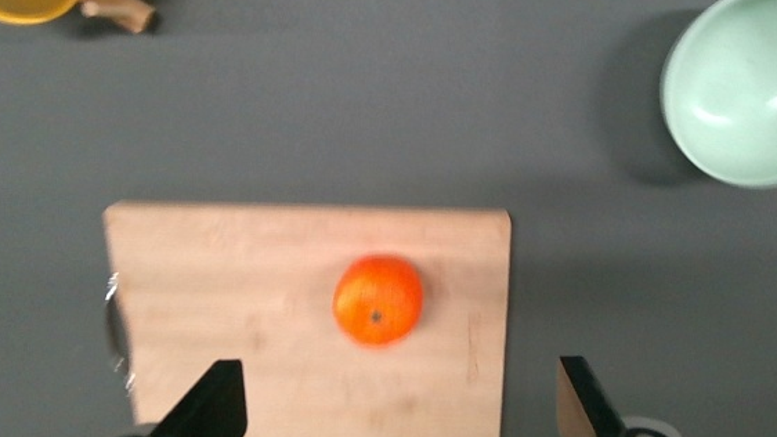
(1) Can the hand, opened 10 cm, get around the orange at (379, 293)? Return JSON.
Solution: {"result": true}
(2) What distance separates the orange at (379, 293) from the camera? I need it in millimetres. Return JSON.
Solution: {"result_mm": 392}
